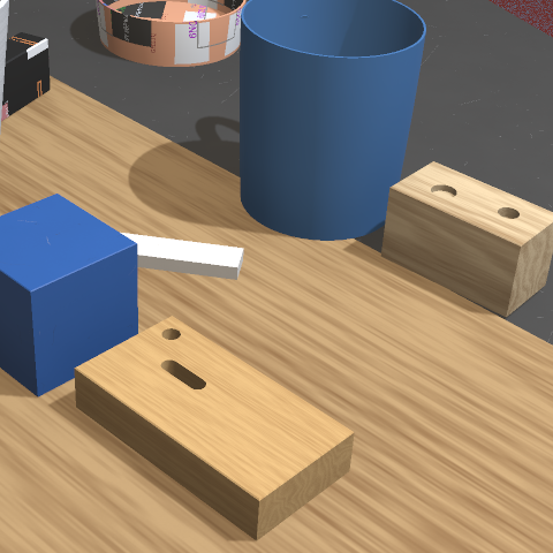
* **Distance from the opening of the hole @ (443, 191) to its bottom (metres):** 0.003 m
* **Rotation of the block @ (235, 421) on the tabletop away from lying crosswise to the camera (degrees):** 43°
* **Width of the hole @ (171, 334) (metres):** 0.008 m
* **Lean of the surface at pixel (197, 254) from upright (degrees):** 90°
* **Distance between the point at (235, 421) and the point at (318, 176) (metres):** 0.169 m
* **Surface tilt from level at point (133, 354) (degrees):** 0°
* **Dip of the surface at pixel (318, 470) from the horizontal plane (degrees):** 90°
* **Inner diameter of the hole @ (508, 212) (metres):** 0.011 m
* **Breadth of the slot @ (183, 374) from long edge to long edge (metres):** 0.007 m
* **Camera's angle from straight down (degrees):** 56°
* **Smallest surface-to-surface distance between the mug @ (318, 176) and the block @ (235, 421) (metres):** 0.113 m
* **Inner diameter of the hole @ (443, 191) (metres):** 0.013 m
